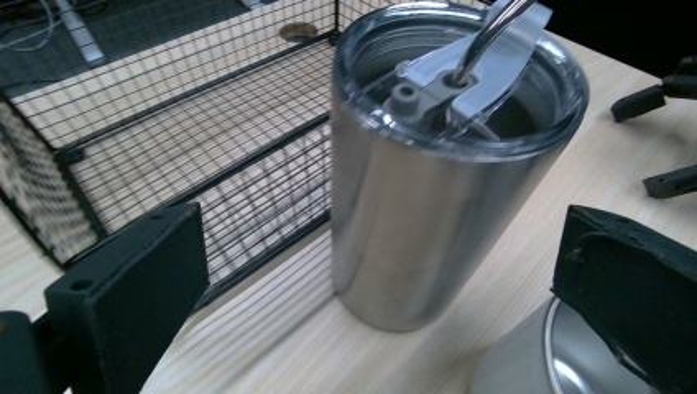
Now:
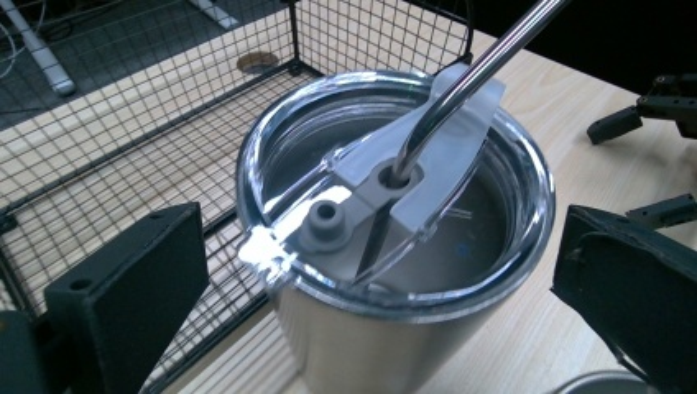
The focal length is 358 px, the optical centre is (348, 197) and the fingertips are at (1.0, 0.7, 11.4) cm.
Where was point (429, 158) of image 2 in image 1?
[483, 69]
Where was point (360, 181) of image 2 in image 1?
[427, 83]
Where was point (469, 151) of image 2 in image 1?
[516, 66]
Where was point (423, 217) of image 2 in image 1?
[478, 107]
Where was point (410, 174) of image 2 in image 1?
[467, 80]
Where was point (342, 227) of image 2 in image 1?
[417, 107]
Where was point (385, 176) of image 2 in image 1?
[446, 80]
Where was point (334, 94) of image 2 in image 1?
[403, 20]
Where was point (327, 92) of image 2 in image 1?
[398, 18]
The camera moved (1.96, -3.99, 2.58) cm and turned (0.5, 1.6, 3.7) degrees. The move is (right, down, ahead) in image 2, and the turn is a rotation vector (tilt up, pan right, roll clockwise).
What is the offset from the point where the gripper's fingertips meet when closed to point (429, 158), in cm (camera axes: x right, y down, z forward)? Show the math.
In image 1: (483, 69)
Lens distortion: small
Corrected for the turn = (483, 69) rotated by (-0.5, -1.6, -3.7) degrees = (463, 66)
Parallax in y = 66 − 158 = -92 px
Pixels from centre = 66 − 197 = -131 px
Depth = (focal length × move down − pixels from centre × move ahead) ÷ parallax = (358 × (-3.99) − (-131) × 2.58) ÷ (-92) = (-1428.42 − (-337.98)) ÷ (-92) = -1090.44 ÷ (-92) = 11.9 cm
Right of the camera = (x − centre x) × depth ÷ focal length = (429 − 348) × 11.9 ÷ 358 = 2.7 cm
Down from the camera = (y − centre y) × depth ÷ focal length = (158 − 197) × 11.9 ÷ 358 = -1.3 cm
Offset = (right, down, depth) − fingertips = (2.7, -1.3, 11.9) − (1.0, 0.7, 11.4) = (1.7, -2.0, 0.5) cm
Would closing now pinch that exact spot? no
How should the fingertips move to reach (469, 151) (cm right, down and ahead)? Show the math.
In image 1: (516, 66)
Lens distortion: small
Corrected for the turn = (516, 66) rotated by (-0.5, -1.6, -3.7) degrees = (495, 61)
Parallax in y = 61 − 151 = -90 px
Pixels from centre = 61 − 197 = -136 px
Depth = (focal length × move down − pixels from centre × move ahead) ÷ parallax = (358 × (-3.99) − (-136) × 2.58) ÷ (-90) = (-1428.42 − (-350.88)) ÷ (-90) = -1077.54 ÷ (-90) = 12.0 cm
Right of the camera = (x − centre x) × depth ÷ focal length = (469 − 348) × 12.0 ÷ 358 = 4.1 cm
Down from the camera = (y − centre y) × depth ÷ focal length = (151 − 197) × 12.0 ÷ 358 = -1.5 cm
Offset = (right, down, depth) − fingertips = (4.1, -1.5, 12.0) − (1.0, 0.7, 11.4) = (3.1, -2.2, 0.6) cm
Would closing now pinch that exact spot? no
